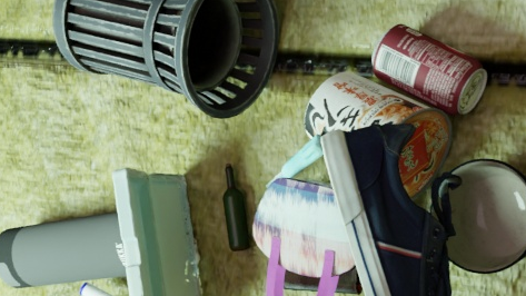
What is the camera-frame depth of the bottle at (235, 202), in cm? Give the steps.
Edge pixels: (229, 164), (240, 251)
Physical size across the view ≈ 10.6 cm
Size in pixels = √((240 - 229)² + (251 - 164)²) = 88 px
Focal length ≈ 1020 px
Distance = focal length × physical size / size in pixels = 1020 × 10.6 / 88 = 122.9 cm
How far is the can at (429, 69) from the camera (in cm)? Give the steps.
Edge pixels: (376, 45), (481, 96)
Physical size across the view ≈ 12.4 cm
Size in pixels = √((481 - 376)² + (96 - 45)²) = 117 px
Distance = focal length × physical size / size in pixels = 1020 × 12.4 / 117 = 108.1 cm
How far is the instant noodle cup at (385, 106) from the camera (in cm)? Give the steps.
Edge pixels: (316, 89), (442, 166)
Physical size across the view ≈ 15.7 cm
Size in pixels = √((442 - 316)² + (166 - 89)²) = 148 px
Distance = focal length × physical size / size in pixels = 1020 × 15.7 / 148 = 108.2 cm
